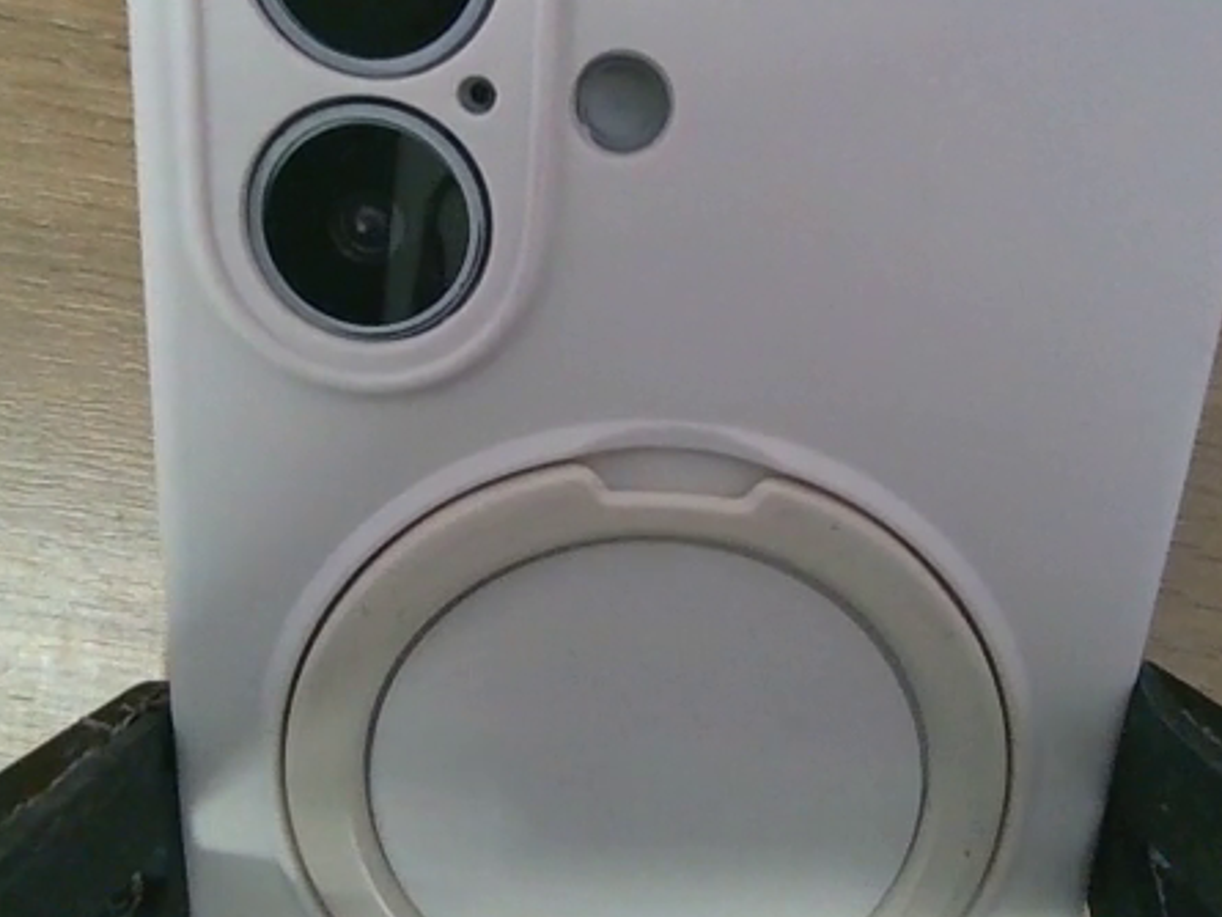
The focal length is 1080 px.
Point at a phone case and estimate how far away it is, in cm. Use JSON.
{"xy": [660, 627], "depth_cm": 7.9}
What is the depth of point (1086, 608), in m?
0.08
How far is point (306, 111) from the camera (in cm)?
6.9
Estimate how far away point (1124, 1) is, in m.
0.07
